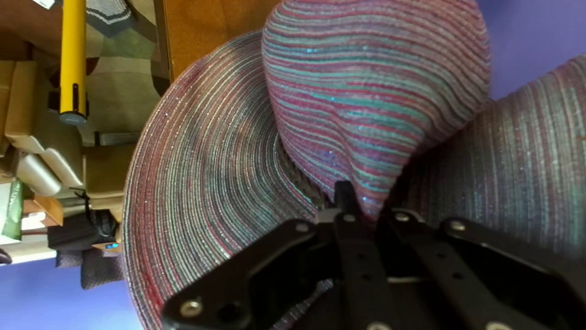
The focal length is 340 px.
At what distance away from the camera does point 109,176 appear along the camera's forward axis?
2.447m

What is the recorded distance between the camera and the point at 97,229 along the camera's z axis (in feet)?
11.228

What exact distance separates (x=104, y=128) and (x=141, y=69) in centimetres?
79.3

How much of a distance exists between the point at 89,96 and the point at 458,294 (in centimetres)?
275.4

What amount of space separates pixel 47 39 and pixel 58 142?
1.902ft

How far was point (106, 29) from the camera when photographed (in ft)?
6.135

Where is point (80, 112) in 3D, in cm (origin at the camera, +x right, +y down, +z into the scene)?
(-59.4, -15.0, 93.2)

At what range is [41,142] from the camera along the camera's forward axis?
157.8 centimetres

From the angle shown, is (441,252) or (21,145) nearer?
(441,252)

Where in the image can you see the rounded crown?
(376, 73)

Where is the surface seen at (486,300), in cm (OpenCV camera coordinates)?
(4.4, 3.1, 7.6)

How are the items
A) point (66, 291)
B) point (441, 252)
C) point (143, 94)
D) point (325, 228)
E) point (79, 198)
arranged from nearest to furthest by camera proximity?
1. point (441, 252)
2. point (325, 228)
3. point (143, 94)
4. point (79, 198)
5. point (66, 291)

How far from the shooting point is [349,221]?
0.408 ft

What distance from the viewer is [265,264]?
3.91 inches

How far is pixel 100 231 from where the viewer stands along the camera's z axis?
134.21 inches

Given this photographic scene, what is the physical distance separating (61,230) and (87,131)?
5.207 ft

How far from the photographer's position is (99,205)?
8.481 feet

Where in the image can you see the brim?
(210, 179)

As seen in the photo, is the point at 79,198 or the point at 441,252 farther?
the point at 79,198
